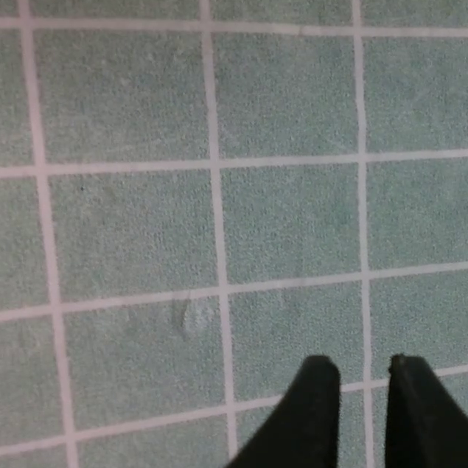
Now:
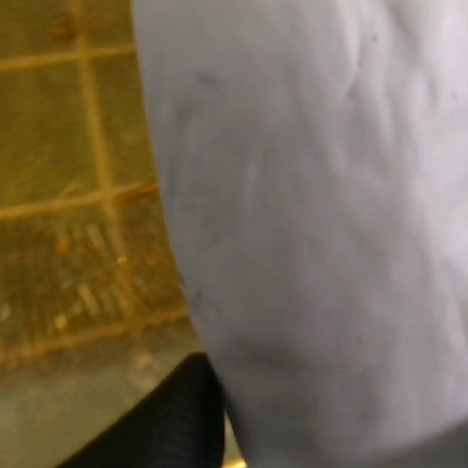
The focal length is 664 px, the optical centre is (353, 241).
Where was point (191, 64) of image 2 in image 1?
out of view
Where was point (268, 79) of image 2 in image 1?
out of view
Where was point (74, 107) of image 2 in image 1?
out of view
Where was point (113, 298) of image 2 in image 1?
out of view
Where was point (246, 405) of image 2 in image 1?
out of view
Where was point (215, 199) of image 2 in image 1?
out of view
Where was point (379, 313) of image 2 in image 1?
out of view
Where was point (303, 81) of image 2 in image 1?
out of view
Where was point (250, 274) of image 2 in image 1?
out of view
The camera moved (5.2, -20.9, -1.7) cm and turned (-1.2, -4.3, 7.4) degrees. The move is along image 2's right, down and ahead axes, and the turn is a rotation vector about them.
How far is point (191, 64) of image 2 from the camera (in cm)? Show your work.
Match in image 1: out of view, so can't triangulate
Estimated depth ≈ 8.3 cm
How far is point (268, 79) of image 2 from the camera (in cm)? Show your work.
Match in image 1: out of view, so can't triangulate
Estimated depth ≈ 8.1 cm
